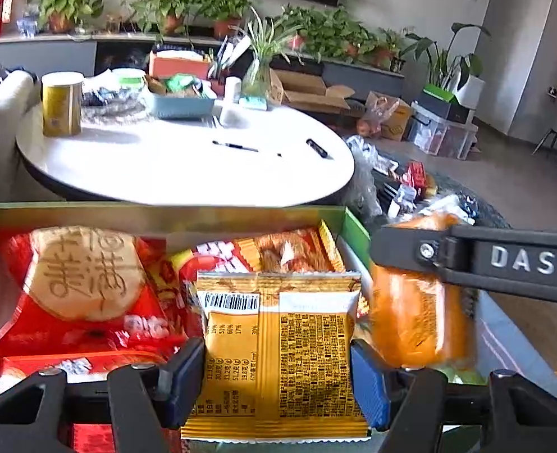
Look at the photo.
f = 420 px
Find the depth of the round white tabletop located at (183,166). [m]
About 0.728 m from the camera.
Estimate the distance between the camera and the yellow snack packet located at (276,356). [m]
Depth: 0.135 m.
How far is the red rice-cracker bag located at (83,282) from me, looking through this camera, in m?
The red rice-cracker bag located at (83,282) sits about 0.217 m away.
The orange-red snack bag located at (273,252) — depth, in m?
Around 0.288 m.
